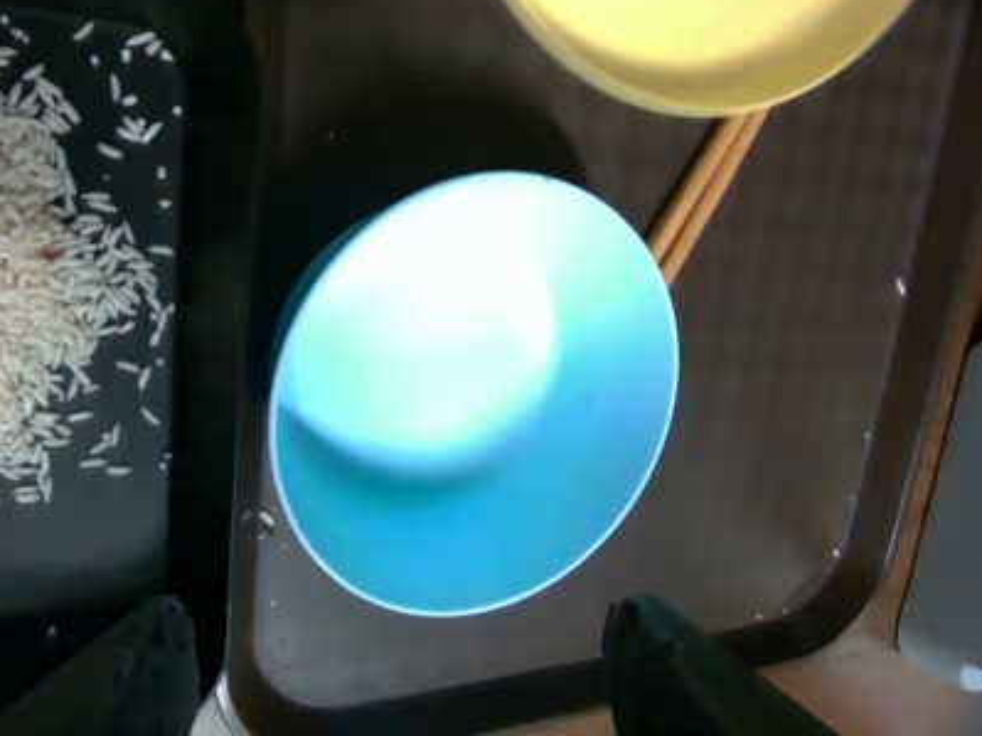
> Which way should I jog the tool to line it up with the bowl near x=476, y=390, left or right?
right
> What forward advance puts the fingertips level with the bowl near x=476, y=390? Give it in cm. Leave out the unit.
15.4
